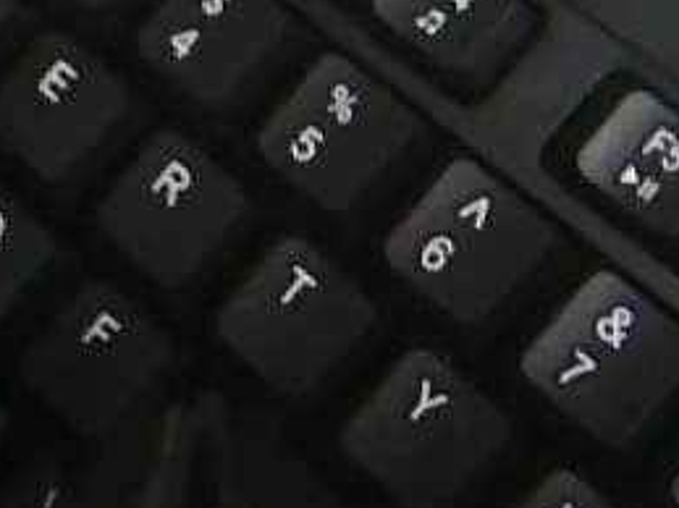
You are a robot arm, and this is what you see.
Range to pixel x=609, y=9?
approx. 14.9 centimeters

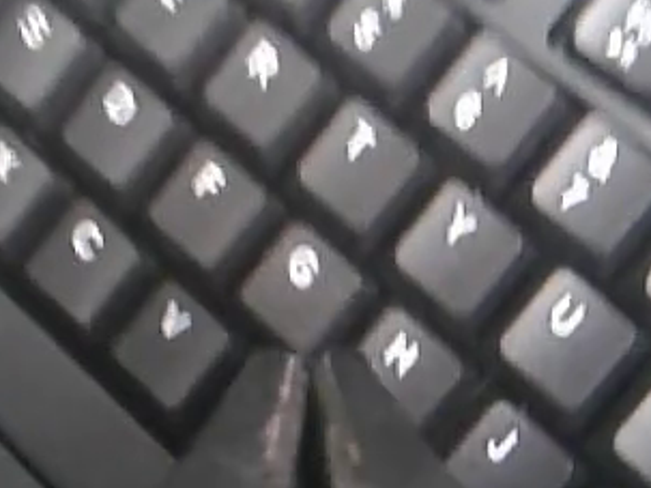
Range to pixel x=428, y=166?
approx. 15.5 centimeters

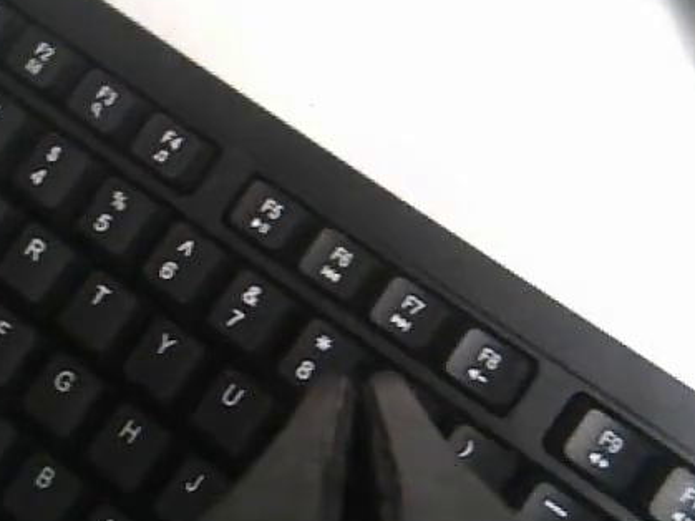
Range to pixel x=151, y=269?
approx. 18.2 centimeters

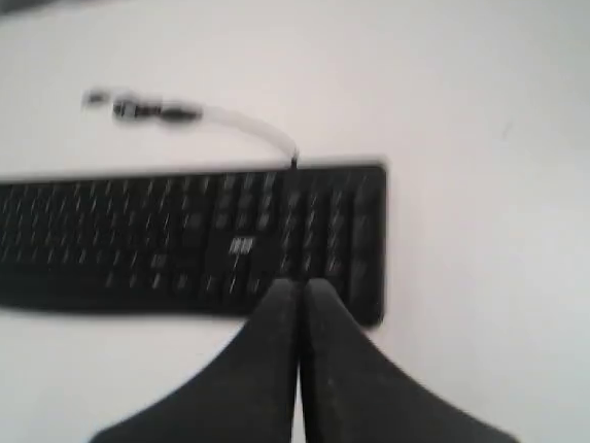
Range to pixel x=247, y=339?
approx. 8.7 centimeters

